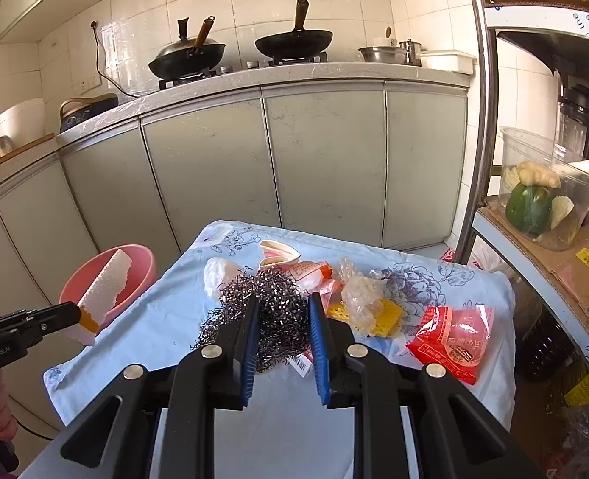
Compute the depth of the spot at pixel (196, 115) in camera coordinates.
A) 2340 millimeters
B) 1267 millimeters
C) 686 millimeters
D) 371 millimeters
C
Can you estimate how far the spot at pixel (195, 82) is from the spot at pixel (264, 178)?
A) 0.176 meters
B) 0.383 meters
B
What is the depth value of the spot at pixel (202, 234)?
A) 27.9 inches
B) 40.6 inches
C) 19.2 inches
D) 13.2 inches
C
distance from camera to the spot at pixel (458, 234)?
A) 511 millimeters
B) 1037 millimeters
B
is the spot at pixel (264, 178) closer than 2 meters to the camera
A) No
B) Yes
B
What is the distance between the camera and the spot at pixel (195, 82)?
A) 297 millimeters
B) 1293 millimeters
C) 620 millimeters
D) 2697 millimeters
C
